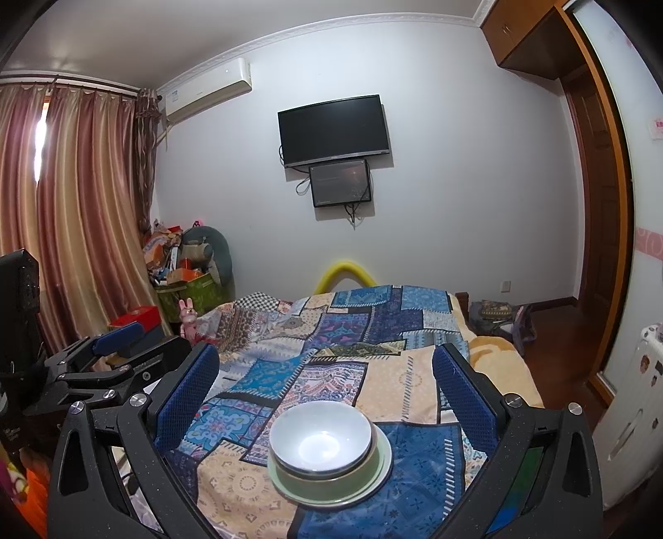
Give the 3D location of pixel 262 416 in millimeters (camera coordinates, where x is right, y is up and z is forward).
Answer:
(-129, -297, 472)

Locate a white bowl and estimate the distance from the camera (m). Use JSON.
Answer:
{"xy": [319, 435], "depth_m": 0.353}

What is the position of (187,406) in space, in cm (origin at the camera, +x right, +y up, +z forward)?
(-5.9, -5.6, 8.8)

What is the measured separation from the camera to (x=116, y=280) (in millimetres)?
1406

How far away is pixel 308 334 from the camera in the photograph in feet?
3.015

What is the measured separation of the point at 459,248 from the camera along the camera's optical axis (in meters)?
1.634

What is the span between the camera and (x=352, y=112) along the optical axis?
1.457m

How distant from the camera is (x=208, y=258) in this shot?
5.994ft

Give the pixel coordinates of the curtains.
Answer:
[83, 207]

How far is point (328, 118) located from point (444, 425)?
175.2cm

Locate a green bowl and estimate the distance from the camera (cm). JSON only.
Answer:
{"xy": [332, 473], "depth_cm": 25.0}

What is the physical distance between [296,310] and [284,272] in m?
0.855

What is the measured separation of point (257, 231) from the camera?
189.4 cm

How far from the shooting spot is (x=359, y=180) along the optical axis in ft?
5.184

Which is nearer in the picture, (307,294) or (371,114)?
(371,114)

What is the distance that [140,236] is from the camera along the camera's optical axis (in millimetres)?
1815

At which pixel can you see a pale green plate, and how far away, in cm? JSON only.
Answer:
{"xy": [381, 464], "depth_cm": 29.3}

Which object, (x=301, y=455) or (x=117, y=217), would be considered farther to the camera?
(x=117, y=217)

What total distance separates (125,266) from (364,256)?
178.6 cm

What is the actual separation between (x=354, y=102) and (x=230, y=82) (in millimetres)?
986

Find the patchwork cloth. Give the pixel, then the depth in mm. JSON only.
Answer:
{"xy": [394, 373], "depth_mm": 543}

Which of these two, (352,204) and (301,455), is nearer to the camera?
(301,455)
